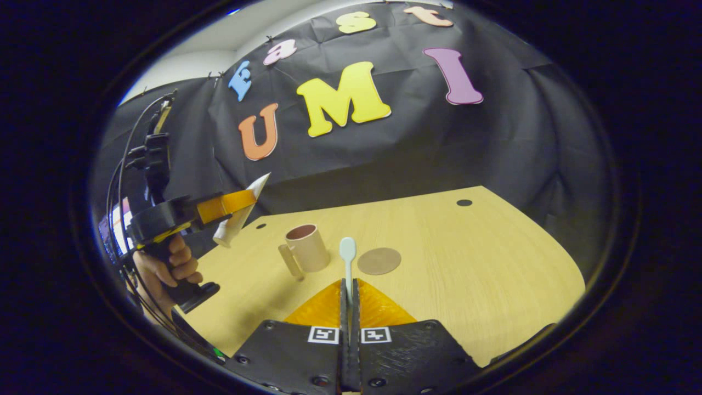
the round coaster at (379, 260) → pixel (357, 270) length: 4.9 centimetres
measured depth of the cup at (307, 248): 31.2 centimetres
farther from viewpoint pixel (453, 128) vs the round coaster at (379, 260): pixel (453, 128)
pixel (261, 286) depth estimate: 30.5 centimetres
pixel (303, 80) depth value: 59.1 centimetres
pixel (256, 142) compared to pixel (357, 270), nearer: pixel (357, 270)
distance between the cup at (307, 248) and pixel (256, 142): 77.3 centimetres
